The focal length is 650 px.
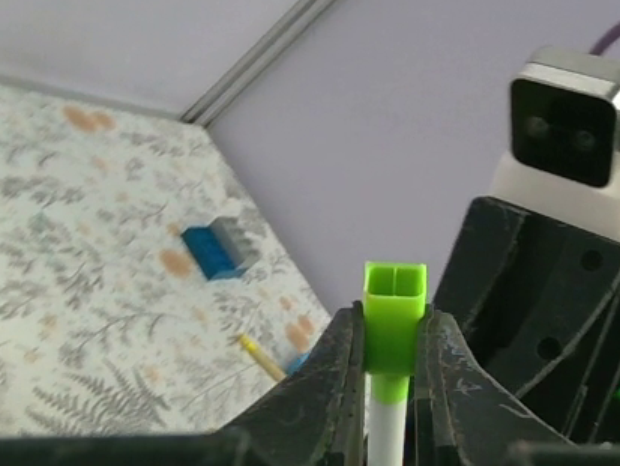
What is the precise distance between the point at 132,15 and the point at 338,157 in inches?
12.61

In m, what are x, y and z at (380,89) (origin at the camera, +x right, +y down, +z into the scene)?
(0.101, -0.200, 0.904)

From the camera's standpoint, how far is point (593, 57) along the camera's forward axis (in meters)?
0.22

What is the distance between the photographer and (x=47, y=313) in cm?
55.6

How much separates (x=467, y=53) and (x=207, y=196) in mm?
394

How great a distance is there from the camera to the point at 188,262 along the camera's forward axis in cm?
74.9

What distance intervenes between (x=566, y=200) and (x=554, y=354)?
0.215ft

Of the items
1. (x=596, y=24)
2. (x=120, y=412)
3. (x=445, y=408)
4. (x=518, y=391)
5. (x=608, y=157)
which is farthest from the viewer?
(x=596, y=24)

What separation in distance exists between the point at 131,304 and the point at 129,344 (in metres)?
0.05

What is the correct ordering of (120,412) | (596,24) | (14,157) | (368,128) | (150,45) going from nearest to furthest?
1. (120,412)
2. (14,157)
3. (596,24)
4. (150,45)
5. (368,128)

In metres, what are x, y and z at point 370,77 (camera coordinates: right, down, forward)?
(0.087, -0.218, 0.910)

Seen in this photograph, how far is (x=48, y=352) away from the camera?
53.0 centimetres

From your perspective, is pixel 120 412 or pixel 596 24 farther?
pixel 596 24

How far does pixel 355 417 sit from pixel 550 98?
0.560 ft

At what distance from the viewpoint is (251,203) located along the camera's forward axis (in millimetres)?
963

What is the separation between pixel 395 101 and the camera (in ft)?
2.93

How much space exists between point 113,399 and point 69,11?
416 millimetres

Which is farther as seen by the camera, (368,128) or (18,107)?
(368,128)

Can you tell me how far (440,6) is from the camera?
2.826ft

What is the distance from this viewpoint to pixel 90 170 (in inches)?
28.67

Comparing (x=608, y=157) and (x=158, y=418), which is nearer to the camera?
(x=608, y=157)

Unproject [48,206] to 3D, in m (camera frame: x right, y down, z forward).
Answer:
(-0.240, -0.024, 0.645)

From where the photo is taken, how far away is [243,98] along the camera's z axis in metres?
1.00
